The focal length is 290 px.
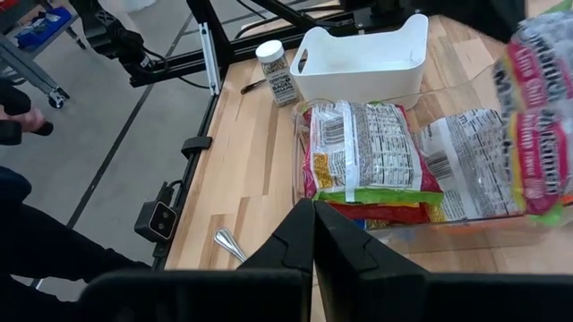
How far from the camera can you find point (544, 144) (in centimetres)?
17.9

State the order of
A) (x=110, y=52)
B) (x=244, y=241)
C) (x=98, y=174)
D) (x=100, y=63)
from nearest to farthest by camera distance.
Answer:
1. (x=244, y=241)
2. (x=110, y=52)
3. (x=98, y=174)
4. (x=100, y=63)

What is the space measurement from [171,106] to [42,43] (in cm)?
184.0

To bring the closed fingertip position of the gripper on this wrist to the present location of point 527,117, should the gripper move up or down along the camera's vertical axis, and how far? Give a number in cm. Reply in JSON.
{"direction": "up", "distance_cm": 4.8}

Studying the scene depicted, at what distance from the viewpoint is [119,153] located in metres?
2.148

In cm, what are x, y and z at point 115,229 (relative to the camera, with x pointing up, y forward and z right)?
(-39.0, 169.2, -101.0)

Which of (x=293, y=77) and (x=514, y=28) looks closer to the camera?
(x=514, y=28)

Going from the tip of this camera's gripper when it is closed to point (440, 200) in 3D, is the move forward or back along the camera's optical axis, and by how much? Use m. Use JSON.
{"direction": "forward", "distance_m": 0.137}

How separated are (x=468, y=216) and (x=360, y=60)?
1.188 feet

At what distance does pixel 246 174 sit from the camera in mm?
461

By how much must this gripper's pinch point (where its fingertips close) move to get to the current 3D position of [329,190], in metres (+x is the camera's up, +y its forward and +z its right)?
(-0.006, 0.148, 0.026)

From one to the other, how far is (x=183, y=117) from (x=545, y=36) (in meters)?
2.217

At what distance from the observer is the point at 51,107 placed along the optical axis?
300.9 cm

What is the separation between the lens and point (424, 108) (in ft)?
1.427

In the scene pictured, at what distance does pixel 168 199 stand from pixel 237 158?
125 mm

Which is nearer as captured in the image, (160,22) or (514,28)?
(514,28)

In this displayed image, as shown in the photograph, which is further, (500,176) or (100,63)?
(100,63)

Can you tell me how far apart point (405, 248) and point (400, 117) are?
141mm

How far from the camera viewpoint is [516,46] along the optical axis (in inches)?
7.37

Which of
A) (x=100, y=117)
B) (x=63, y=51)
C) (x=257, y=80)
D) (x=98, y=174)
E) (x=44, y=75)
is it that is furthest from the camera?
(x=63, y=51)

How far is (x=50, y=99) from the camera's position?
2940mm

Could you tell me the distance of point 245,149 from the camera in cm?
49.7

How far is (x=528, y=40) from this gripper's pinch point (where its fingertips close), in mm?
184

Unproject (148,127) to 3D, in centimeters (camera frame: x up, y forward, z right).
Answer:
(27.4, 224.2, -107.8)

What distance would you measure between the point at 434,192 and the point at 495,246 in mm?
125

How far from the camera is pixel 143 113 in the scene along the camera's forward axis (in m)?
2.393

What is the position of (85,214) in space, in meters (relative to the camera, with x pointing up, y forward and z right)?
(-0.329, 1.848, -1.295)
